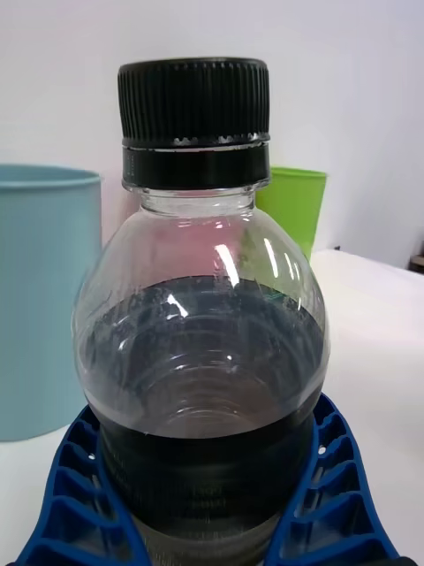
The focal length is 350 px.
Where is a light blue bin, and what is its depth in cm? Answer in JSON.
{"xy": [49, 233], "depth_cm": 25.3}
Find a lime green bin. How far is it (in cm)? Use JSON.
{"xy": [296, 201], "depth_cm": 56.1}
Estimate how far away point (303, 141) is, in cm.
75.6
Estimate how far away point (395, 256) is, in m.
1.326
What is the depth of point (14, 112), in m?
0.414
